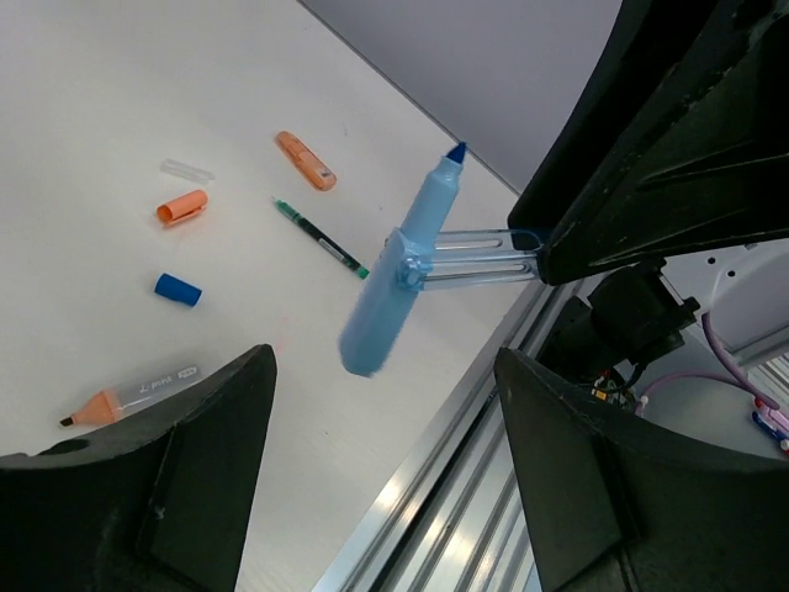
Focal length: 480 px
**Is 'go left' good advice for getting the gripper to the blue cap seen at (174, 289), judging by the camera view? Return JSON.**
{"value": "yes"}

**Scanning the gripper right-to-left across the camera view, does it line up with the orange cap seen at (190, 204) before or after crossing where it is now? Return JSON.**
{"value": "after"}

